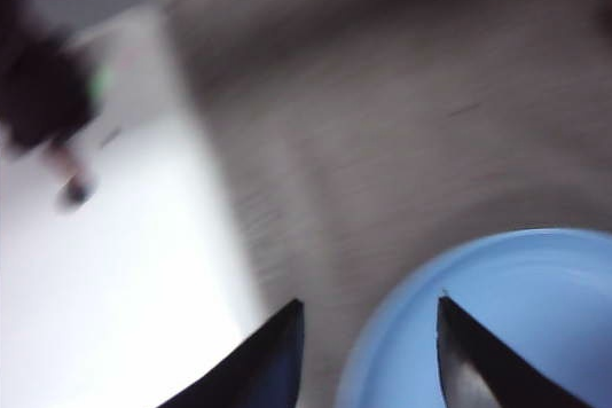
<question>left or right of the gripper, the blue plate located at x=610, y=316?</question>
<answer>Right.</answer>
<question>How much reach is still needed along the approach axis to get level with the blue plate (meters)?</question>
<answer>0.117 metres.</answer>
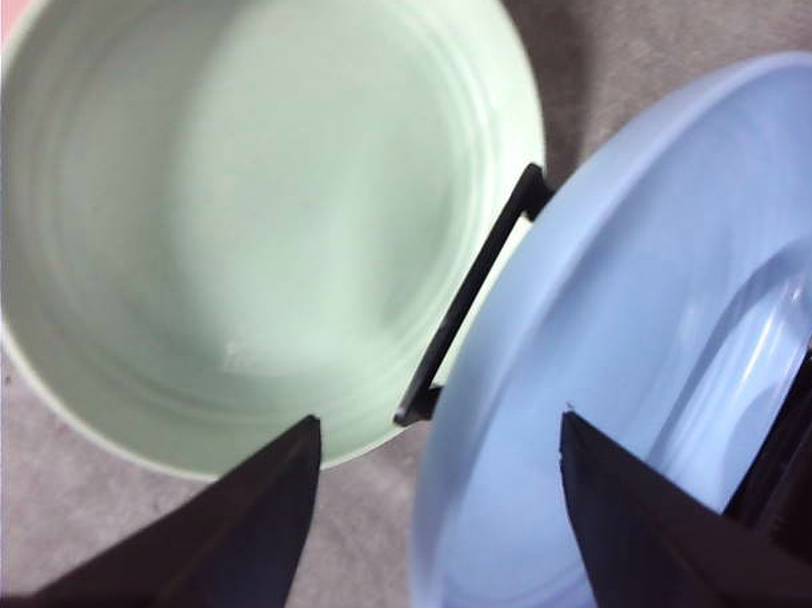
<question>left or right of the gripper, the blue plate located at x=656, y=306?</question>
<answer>Right.</answer>
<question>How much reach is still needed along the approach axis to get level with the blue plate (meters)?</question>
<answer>0.076 metres.</answer>
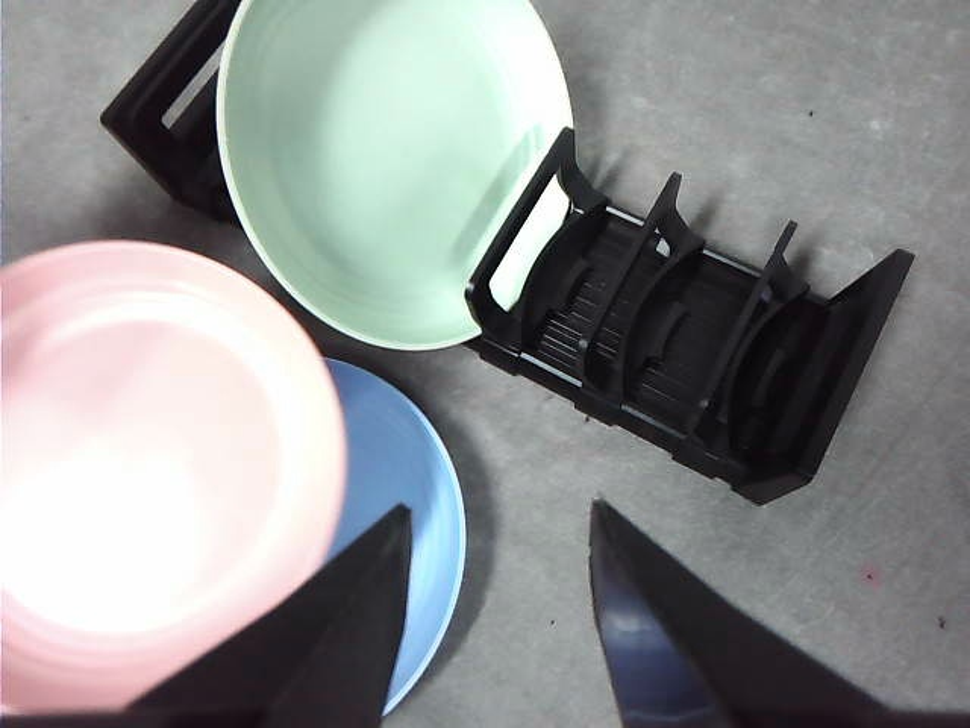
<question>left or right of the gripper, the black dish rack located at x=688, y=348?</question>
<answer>Right.</answer>
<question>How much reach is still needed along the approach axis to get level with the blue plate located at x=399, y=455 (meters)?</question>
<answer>0.224 metres.</answer>
